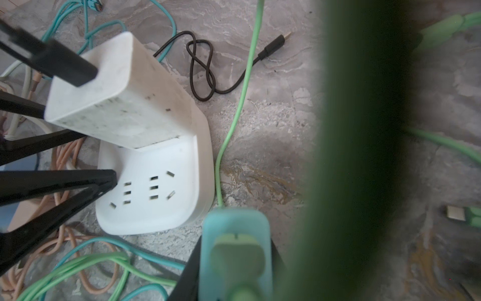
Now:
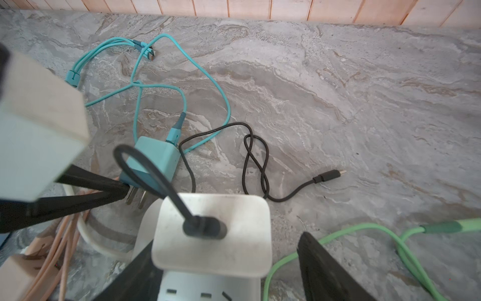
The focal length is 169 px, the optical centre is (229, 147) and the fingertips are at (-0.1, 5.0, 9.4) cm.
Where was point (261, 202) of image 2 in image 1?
[127, 37]
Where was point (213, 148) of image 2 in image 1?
[165, 68]
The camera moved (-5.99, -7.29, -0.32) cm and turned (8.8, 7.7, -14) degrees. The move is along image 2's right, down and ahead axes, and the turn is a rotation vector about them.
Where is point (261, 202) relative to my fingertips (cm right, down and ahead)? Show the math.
In image 1: (127, 37)
Lens distortion: small
Without the rotation = (127, 37) rotated by (-8.8, -7.7, 14) degrees = (133, 41)
Parallax in y = 41 − 202 = -161 px
Pixels from centre = 41 − 147 = -106 px
Depth = (focal length × move down − pixels from centre × move ahead) ÷ parallax = (169 × (-7.29) − (-106) × (-0.32)) ÷ (-161) = (-1232.01 − 33.92) ÷ (-161) = -1265.93 ÷ (-161) = 7.9 cm
Right of the camera ≈ 1.5 cm
Down from the camera ≈ 2.4 cm
From the fingertips = (right, down, depth) − fingertips = (1.5, 2.4, 7.9) − (-0.1, 5.0, 9.4) = (1.6, -2.6, -1.5) cm
Would closing now pinch that exact spot? no
